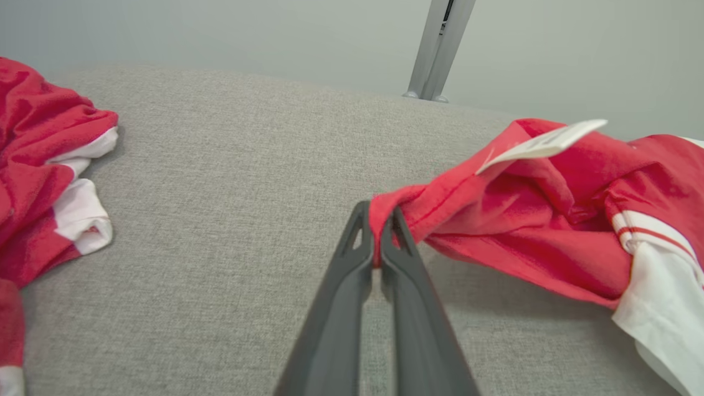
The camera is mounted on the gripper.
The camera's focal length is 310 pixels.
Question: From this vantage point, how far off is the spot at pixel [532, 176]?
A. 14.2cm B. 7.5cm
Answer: A. 14.2cm

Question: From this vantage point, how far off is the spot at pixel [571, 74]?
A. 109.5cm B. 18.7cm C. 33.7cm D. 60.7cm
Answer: D. 60.7cm

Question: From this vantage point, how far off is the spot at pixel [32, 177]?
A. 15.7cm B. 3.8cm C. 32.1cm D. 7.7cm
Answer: A. 15.7cm

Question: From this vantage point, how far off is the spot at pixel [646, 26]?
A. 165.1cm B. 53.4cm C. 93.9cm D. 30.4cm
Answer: B. 53.4cm

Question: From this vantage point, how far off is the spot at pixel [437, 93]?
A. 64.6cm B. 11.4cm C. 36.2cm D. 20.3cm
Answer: A. 64.6cm

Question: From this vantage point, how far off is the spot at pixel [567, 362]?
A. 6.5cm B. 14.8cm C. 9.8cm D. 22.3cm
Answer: B. 14.8cm

